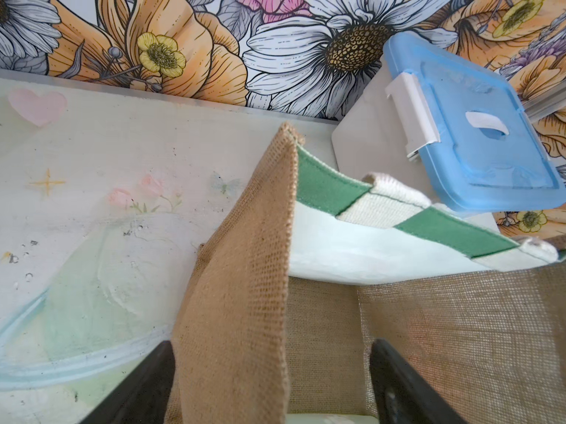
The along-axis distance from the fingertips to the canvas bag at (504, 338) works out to 8.5 cm.
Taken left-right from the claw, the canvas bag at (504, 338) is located 19.7 cm right.
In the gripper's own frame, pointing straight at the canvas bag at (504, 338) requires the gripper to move down.
